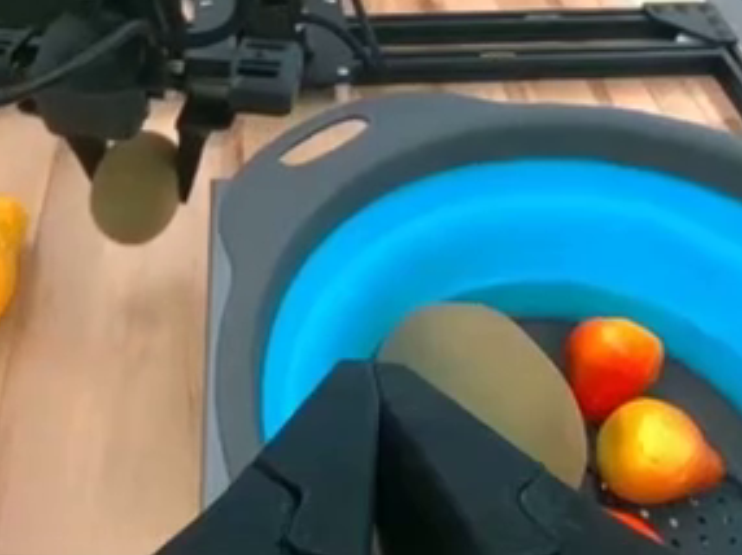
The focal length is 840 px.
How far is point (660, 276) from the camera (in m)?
0.276
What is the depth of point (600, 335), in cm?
27.6
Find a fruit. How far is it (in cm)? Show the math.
Location: (660, 462)
Opposite edges: (619, 408), (681, 497)
Apparent span = √((681 − 619)² + (497 − 408)²) = 108 px
Actual span ≈ 3.2 cm
Depth = focal length × actual span ÷ apparent span = 840 × 3.2 ÷ 108 = 24.9 cm
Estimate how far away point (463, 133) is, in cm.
26.4
